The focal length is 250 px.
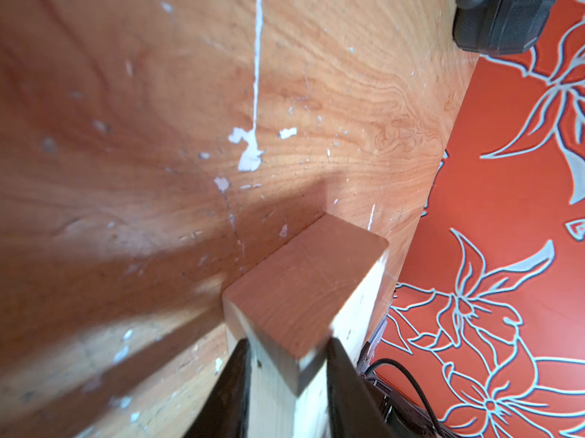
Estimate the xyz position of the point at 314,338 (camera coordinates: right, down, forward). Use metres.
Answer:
(0.007, 0.038, 0.084)

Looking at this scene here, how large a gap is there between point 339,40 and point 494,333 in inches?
29.47

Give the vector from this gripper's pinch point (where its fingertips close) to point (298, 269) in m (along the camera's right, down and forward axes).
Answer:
(0.004, -0.027, 0.013)

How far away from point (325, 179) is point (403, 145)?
0.145 meters

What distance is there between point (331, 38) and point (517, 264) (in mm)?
680

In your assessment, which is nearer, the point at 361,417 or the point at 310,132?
the point at 361,417

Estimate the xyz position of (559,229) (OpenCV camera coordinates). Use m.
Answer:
(0.539, 0.020, 0.505)

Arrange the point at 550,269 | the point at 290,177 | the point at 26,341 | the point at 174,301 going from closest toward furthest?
the point at 26,341, the point at 174,301, the point at 290,177, the point at 550,269

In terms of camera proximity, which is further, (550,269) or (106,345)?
(550,269)

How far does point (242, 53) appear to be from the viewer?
6.8cm

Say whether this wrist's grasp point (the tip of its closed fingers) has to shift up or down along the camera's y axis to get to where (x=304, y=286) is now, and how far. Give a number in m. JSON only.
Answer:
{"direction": "up", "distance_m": 0.022}

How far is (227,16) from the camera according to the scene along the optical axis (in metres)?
0.061

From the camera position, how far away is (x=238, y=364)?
8.0 cm

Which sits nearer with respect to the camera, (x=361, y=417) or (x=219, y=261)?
(x=361, y=417)

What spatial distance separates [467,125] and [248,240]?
0.656m

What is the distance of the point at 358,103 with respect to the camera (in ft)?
0.439

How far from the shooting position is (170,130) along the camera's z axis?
59 millimetres

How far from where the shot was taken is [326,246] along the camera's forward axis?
12.4 centimetres

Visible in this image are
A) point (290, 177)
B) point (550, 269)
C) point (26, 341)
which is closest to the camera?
point (26, 341)

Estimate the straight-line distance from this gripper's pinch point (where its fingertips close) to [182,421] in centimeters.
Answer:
5.5

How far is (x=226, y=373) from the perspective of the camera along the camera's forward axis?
0.076 m

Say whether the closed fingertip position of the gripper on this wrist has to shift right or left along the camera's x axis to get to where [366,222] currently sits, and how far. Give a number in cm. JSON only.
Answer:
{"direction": "right", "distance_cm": 6.8}

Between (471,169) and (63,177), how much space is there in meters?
0.702

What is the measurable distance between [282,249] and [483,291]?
26.66 inches

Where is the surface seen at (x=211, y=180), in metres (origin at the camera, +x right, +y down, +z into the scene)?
(-0.025, -0.011, 0.074)

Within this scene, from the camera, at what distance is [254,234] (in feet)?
0.328

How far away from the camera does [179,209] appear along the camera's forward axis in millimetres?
69
